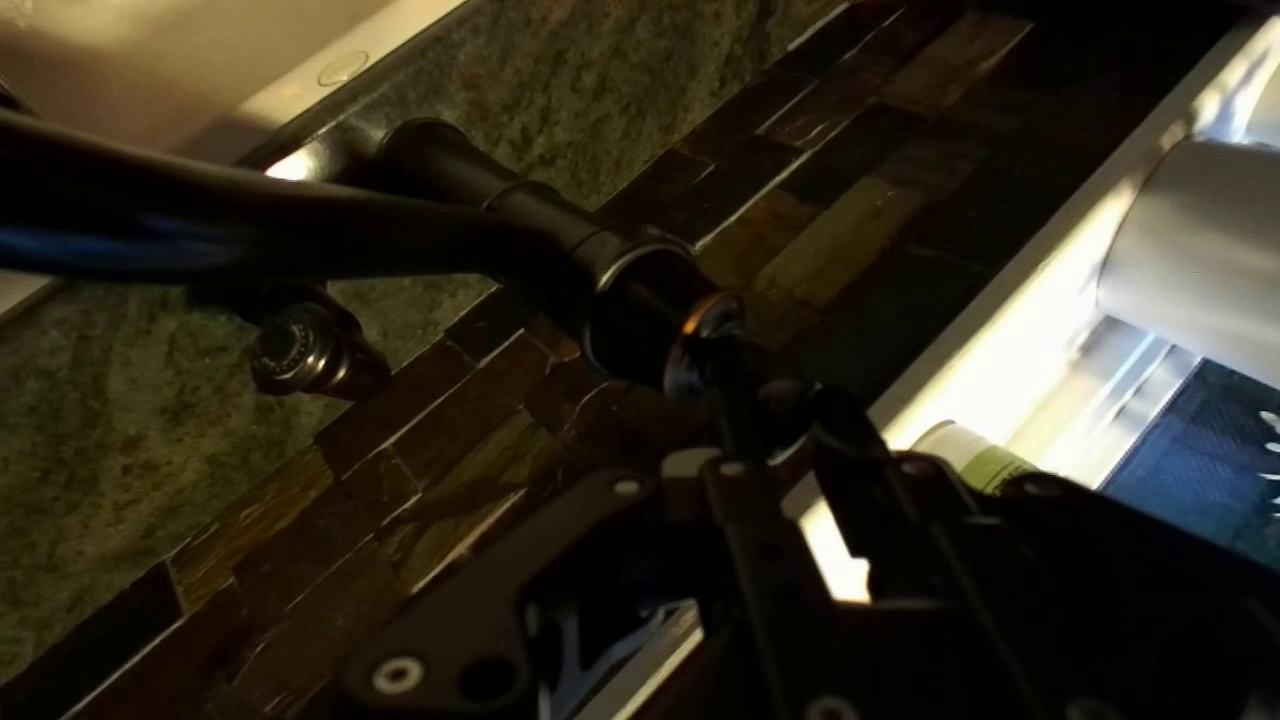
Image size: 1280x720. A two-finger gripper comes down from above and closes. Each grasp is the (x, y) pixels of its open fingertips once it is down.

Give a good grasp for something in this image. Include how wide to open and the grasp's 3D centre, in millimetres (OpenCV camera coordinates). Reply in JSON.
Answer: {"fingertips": [[305, 400], [349, 279]], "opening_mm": 55, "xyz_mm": [-130, -9, 299]}

